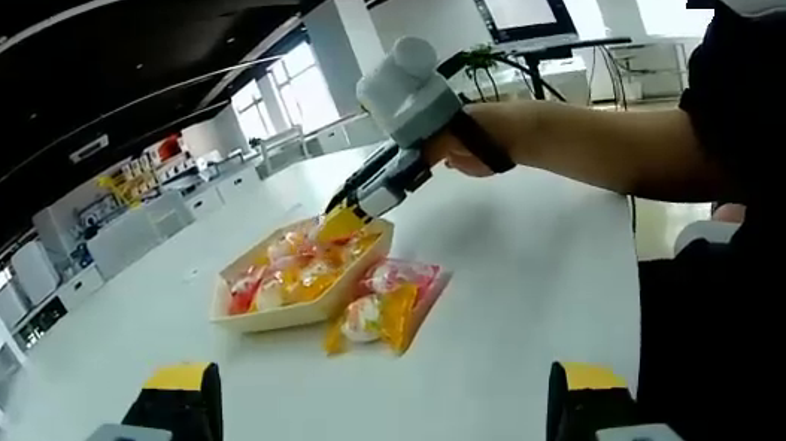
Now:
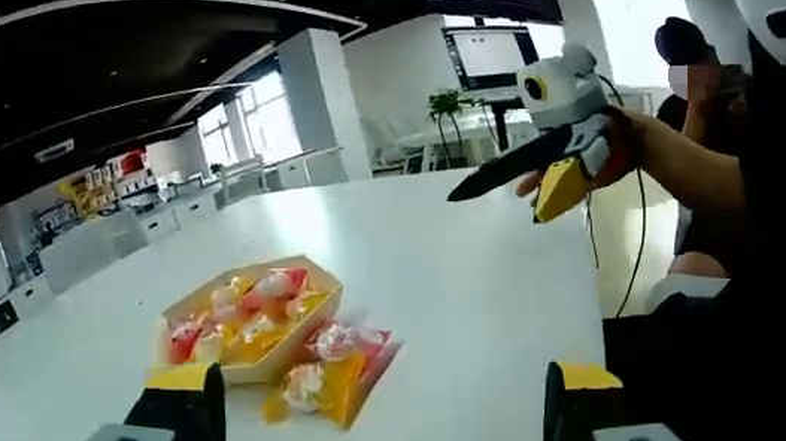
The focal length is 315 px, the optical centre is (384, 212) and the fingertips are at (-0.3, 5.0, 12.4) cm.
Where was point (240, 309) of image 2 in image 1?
[297, 257]
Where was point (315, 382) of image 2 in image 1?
[373, 311]
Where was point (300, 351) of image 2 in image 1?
[356, 287]
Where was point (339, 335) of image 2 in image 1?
[392, 270]
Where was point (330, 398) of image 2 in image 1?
[387, 325]
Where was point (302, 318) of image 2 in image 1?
[356, 258]
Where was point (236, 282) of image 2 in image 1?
[290, 236]
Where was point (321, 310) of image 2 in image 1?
[374, 249]
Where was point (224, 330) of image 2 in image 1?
[283, 276]
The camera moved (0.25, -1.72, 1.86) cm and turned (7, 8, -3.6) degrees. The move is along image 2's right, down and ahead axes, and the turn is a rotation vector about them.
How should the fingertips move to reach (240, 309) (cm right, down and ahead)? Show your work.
In image 1: (297, 257)
Lens distortion: too large to triangulate
Depth by eye: about 27.0 cm
Right of the camera: about -13.8 cm
Down from the camera: about 9.3 cm
From the fingertips = (right, down, depth) - fingertips = (-13.8, 9.3, 27.0) - (-0.3, 5.0, 12.4) = (-13.5, 4.3, 14.6) cm
Would closing now pinch that exact spot? no
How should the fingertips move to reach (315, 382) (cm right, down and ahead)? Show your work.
In image 1: (373, 311)
Lens distortion: too large to triangulate
Depth by eye: about 17.4 cm
Right of the camera: about -4.3 cm
Down from the camera: about 10.7 cm
From the fingertips = (right, down, depth) - fingertips = (-4.3, 10.7, 17.4) - (-0.3, 5.0, 12.4) = (-4.0, 5.7, 5.0) cm
Would closing now pinch that exact spot? no
